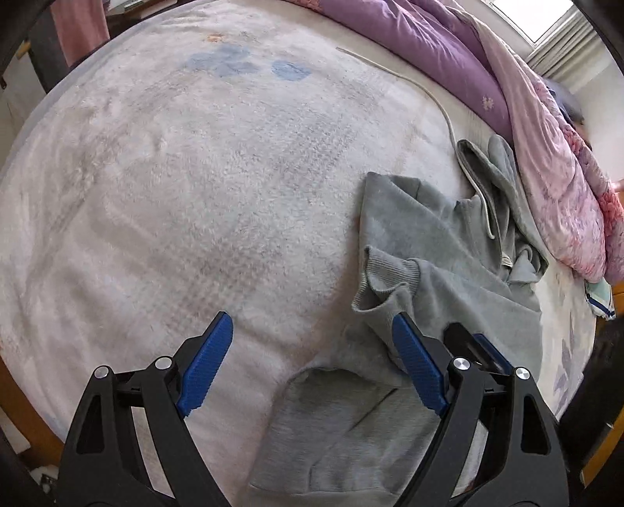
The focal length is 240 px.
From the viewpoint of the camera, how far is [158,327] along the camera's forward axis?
167 mm

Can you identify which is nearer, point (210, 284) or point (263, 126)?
point (210, 284)

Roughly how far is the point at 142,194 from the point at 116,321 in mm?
123

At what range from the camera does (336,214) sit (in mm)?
233

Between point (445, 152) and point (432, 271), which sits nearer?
point (432, 271)

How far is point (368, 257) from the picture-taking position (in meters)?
0.210

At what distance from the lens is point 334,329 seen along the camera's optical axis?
205 millimetres

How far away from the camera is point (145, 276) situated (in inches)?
6.80

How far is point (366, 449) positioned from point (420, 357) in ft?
0.630

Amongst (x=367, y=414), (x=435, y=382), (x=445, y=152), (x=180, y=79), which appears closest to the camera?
(x=435, y=382)

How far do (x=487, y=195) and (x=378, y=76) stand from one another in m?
0.269

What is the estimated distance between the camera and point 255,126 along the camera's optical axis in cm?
23.4

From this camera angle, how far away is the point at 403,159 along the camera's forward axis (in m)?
0.279

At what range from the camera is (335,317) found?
208mm

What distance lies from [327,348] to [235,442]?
0.419 ft

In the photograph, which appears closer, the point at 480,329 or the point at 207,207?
the point at 207,207

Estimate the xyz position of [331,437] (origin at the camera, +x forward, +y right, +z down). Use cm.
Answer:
(17.7, 1.7, 17.9)

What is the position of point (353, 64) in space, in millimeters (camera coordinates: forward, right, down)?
(315, 69, -320)

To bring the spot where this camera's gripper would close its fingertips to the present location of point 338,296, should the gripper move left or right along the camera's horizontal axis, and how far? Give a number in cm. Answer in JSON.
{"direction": "right", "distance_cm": 2.3}

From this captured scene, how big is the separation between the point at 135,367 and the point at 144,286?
7.7 centimetres

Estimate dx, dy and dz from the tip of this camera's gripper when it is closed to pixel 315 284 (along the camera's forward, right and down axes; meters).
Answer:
(0.081, 0.002, -0.005)

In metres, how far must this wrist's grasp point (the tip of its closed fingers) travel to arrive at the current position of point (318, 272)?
0.086

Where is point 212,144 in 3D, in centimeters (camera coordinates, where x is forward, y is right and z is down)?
(21.6, -10.5, -11.1)

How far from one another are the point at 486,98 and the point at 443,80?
11.5cm

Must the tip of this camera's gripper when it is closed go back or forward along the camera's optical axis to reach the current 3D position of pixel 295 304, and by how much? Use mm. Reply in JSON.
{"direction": "forward", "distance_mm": 72}

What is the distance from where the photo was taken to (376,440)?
18.5 centimetres

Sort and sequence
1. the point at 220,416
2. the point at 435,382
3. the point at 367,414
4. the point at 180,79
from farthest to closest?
1. the point at 180,79
2. the point at 367,414
3. the point at 220,416
4. the point at 435,382
